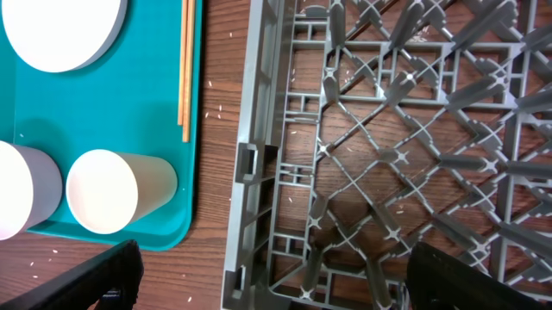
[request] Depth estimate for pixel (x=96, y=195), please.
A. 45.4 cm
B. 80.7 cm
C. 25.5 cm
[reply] C
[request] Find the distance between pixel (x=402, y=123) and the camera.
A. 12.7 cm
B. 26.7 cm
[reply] B
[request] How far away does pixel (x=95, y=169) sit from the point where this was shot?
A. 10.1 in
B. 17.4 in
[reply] A
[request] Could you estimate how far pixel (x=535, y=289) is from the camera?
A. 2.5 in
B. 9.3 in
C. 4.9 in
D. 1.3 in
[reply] B
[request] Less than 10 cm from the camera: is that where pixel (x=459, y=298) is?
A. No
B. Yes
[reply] B
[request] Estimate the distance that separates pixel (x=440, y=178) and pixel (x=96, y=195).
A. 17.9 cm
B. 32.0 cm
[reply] B
